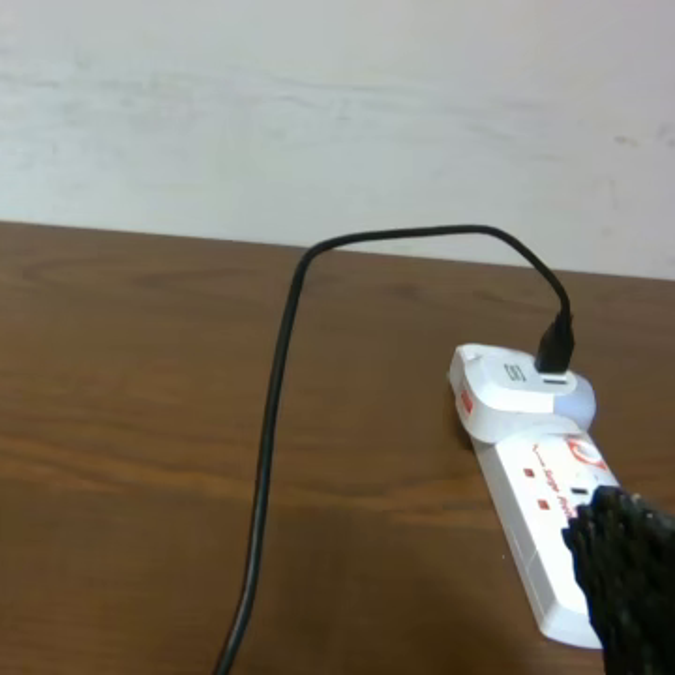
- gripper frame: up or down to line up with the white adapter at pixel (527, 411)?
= down
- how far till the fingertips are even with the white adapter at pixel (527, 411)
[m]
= 0.20
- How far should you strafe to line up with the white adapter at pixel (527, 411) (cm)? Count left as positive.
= -14
